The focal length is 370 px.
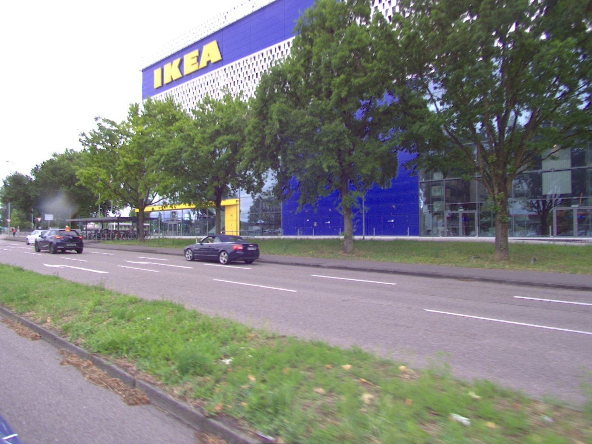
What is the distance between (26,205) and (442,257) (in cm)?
5243

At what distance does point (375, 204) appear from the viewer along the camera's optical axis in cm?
3881

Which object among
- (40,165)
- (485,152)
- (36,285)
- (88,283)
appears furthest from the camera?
(40,165)

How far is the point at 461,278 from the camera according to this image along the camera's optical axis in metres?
13.3

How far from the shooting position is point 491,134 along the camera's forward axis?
2022 centimetres

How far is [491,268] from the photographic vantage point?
15586mm

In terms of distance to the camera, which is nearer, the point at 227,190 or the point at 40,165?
the point at 227,190

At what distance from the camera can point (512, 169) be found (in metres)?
19.0

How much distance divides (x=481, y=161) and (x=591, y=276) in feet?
26.8

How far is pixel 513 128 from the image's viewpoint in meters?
19.5

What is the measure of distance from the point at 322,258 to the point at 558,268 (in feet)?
34.3

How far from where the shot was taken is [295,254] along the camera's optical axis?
2250 centimetres

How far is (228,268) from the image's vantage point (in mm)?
15628

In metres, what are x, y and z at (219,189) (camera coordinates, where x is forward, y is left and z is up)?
(30.03, 6.31, 2.61)

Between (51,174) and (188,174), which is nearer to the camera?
(188,174)

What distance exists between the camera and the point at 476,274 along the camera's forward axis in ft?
45.6

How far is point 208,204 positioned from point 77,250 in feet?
36.5

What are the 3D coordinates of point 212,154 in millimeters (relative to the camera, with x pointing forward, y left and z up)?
(29260, 6726, 5269)

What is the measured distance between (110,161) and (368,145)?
24853mm

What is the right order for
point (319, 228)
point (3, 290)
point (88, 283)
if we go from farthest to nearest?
1. point (319, 228)
2. point (88, 283)
3. point (3, 290)

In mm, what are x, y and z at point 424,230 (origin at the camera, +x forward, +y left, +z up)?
(35705, -12100, -761)

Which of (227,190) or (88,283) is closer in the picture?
(88,283)

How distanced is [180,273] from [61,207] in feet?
147
